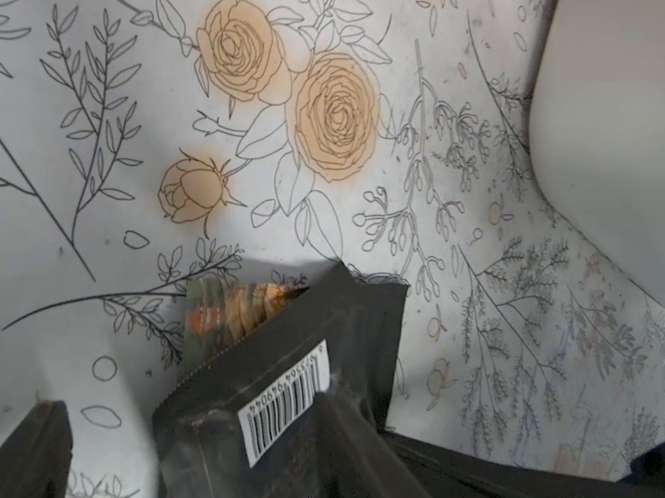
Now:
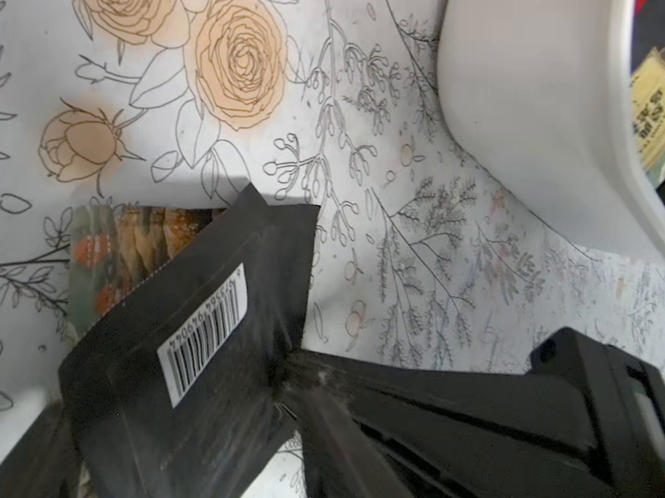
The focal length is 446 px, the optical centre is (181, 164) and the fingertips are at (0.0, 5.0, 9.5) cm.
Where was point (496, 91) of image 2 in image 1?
[597, 157]
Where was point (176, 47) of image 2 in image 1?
[279, 103]
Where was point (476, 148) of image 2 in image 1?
[570, 210]
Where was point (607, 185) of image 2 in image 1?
out of view
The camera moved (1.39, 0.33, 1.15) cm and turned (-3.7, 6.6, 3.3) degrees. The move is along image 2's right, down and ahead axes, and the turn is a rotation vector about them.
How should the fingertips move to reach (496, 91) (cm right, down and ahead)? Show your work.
In image 1: (597, 157)
Lens distortion: small, but non-square pixels can throw off triangulation
Depth ≈ 16.9 cm
Right of the camera ≈ 11.9 cm
Down from the camera ≈ -2.6 cm
From the fingertips = (right, down, depth) − fingertips = (11.9, -2.6, 16.9) − (0.0, 5.0, 9.5) = (11.9, -7.6, 7.4) cm
Is that point where the fingertips would close? no
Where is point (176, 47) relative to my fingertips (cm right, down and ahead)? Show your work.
In image 1: (279, 103)
Lens distortion: small
Without the rotation = (279, 103) rotated by (3.7, -6.6, -3.3) degrees = (223, 71)
Parallax in x = 223 − 176 = 47 px
Pixels from centre = 223 − 181 = 42 px
Depth = (focal length × move right − pixels from centre × move ahead) / parallax = (446 × 1.39 − 42 × 1.15) / 47 = (619.94 − 48.3) / 47 = 571.64 / 47 = 12.2 cm
Right of the camera ≈ -0.1 cm
Down from the camera ≈ -3.0 cm
From the fingertips = (right, down, depth) − fingertips = (-0.1, -3.0, 12.2) − (0.0, 5.0, 9.5) = (-0.1, -8.0, 2.7) cm
Is that point where the fingertips would close? no
